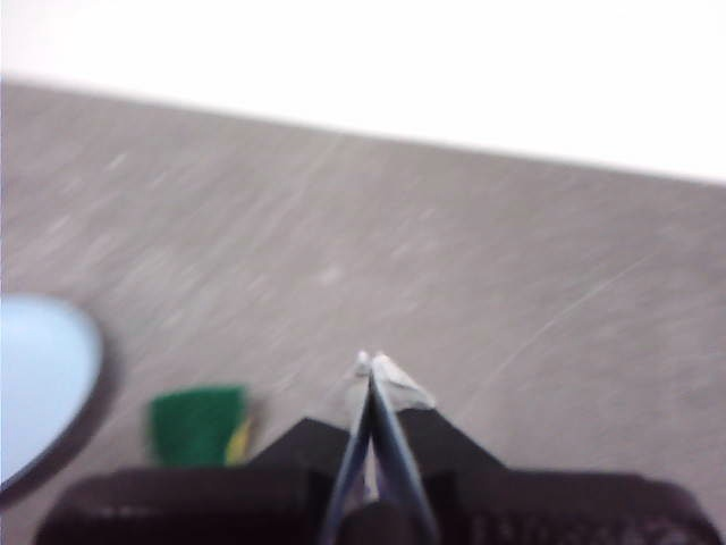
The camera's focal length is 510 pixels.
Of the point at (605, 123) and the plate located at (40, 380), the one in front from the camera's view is the plate located at (40, 380).
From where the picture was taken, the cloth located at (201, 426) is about 350 millimetres away.
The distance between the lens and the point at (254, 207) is 624 millimetres.
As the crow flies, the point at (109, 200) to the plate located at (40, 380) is 277 millimetres.
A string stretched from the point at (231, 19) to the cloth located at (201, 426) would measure 620 millimetres.
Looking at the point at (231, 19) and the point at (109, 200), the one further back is the point at (231, 19).
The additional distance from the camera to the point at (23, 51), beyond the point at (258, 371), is 432 millimetres.
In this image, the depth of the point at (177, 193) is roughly 639 millimetres.
